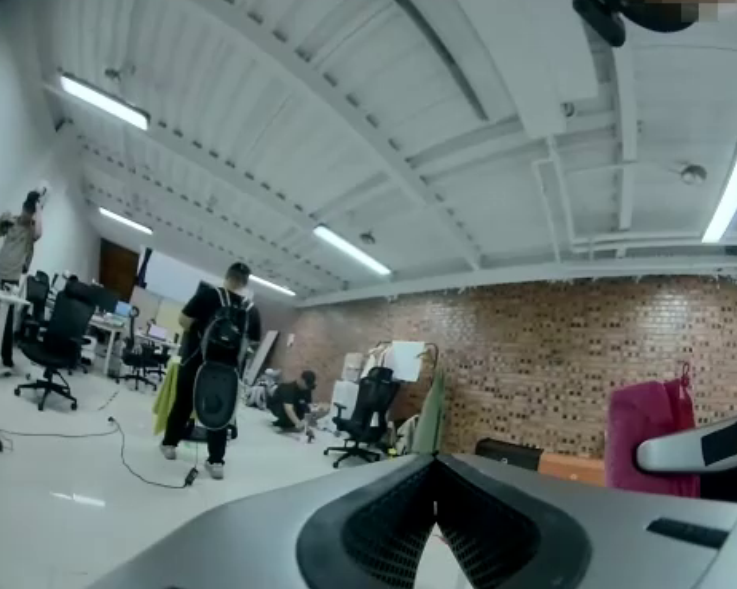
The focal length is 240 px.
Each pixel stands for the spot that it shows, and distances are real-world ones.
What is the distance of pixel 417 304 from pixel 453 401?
1.616m

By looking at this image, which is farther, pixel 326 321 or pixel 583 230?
pixel 326 321

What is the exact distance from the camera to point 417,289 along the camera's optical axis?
12.441ft

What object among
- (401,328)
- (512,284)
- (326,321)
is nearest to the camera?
(512,284)

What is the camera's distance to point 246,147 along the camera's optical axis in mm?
2487

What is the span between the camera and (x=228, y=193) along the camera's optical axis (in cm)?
335.0

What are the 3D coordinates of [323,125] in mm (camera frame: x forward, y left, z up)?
(2048, 458, 1505)

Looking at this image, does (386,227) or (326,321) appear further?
(326,321)

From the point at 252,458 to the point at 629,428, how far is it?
9.138ft

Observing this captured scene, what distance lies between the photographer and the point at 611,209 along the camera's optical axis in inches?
61.77

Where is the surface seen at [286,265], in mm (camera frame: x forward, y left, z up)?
(5230, 1732, 619)

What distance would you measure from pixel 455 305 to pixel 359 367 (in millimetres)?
1854

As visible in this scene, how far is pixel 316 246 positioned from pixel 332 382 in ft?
8.129

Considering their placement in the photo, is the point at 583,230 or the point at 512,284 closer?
the point at 583,230

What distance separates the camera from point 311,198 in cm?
310.6

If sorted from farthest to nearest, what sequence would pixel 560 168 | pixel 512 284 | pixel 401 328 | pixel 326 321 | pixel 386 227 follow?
pixel 326 321, pixel 401 328, pixel 386 227, pixel 512 284, pixel 560 168

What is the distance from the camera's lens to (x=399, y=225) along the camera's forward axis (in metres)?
3.102

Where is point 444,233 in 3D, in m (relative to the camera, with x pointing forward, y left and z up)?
(2.703, -0.847, 0.722)

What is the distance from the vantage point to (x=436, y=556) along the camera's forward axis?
2.846 ft

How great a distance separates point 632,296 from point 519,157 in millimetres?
1826

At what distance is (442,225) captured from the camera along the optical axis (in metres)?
2.583

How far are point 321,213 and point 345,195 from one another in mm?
577

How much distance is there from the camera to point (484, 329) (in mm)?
2703
